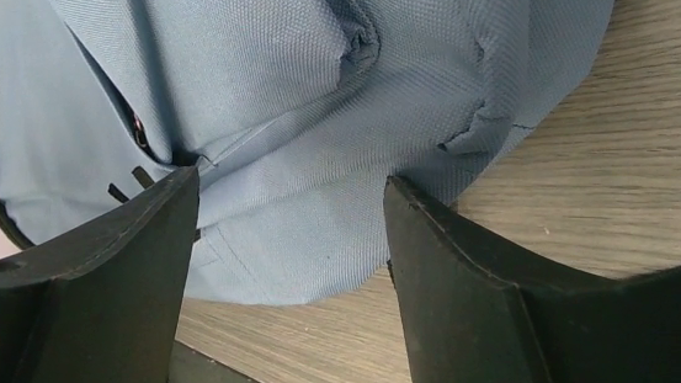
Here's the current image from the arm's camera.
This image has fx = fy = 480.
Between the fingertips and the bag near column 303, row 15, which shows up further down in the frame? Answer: The fingertips are further down in the frame.
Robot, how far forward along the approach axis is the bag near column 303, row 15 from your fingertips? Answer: Only counting the approach direction, the bag is forward of the fingertip plane by 21 millimetres.
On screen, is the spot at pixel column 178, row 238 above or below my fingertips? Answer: The spot at pixel column 178, row 238 appears below the fingertips in the photo.
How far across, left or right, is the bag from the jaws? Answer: For the fingers to line up with the bag, the hand should shift 4 millimetres right.
